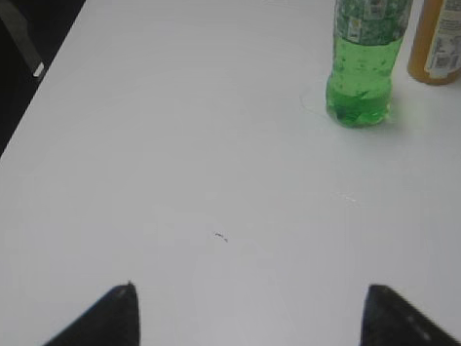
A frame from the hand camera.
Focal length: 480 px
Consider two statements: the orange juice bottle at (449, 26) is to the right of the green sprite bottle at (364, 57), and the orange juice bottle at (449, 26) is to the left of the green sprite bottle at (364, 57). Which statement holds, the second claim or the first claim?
the first claim
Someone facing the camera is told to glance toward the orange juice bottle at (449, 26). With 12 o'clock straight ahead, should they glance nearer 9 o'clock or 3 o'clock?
9 o'clock
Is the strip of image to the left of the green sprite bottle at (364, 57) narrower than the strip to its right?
no
